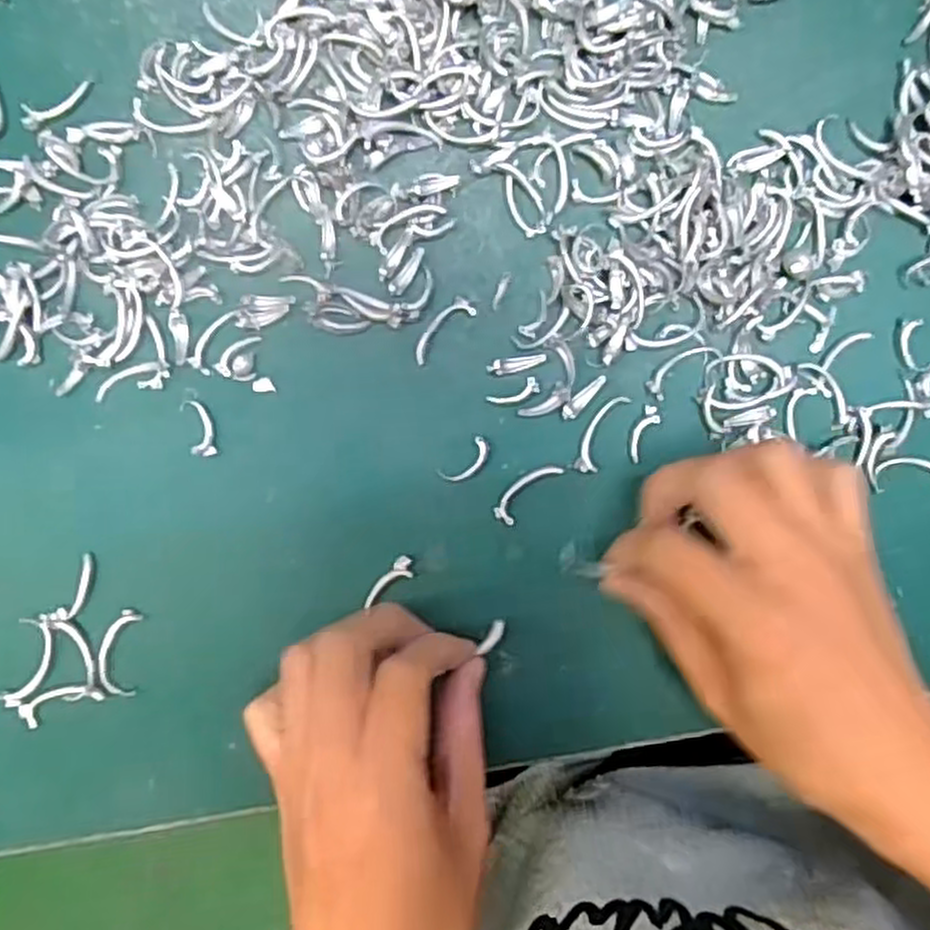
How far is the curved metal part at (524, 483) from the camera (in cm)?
29.4
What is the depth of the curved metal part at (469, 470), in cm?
29.4
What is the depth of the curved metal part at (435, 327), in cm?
29.5
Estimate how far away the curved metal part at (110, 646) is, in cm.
28.8
